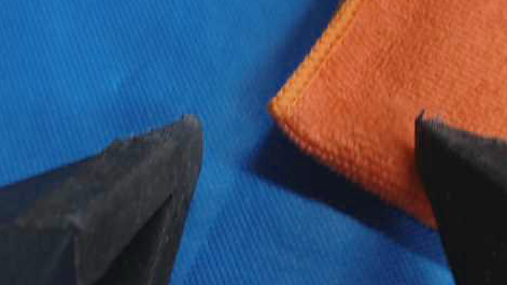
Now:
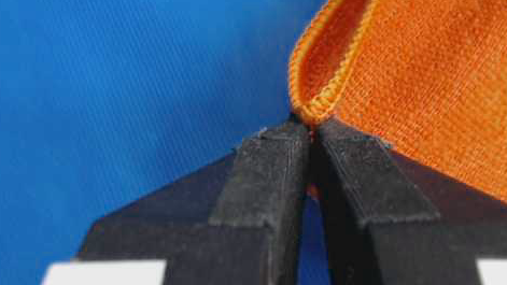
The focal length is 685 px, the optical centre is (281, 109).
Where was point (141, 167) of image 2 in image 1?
[97, 110]
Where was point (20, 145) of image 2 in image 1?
out of view
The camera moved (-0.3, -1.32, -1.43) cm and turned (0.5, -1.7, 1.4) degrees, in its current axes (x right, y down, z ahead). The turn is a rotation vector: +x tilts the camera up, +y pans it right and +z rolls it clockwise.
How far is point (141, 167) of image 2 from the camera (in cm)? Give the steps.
Same point in image 1: (97, 110)
Lens distortion: small
Corrected for the turn = (97, 110) rotated by (-0.5, 1.7, -1.4) degrees = (119, 120)
Disparity in y = 120 - 167 = -47 px
Pixels from centre = 120 - 109 = 11 px
Depth = (focal length * move down - pixels from centre * move ahead) / disparity = (685 * (-1.32) - 11 * (-1.43)) / (-47) = (-904.2 - (-15.73)) / (-47) = -888.47 / (-47) = 18.9 cm
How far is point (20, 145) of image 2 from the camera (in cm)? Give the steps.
Same point in image 1: out of view, so can't triangulate
Estimated depth ≈ 19.1 cm
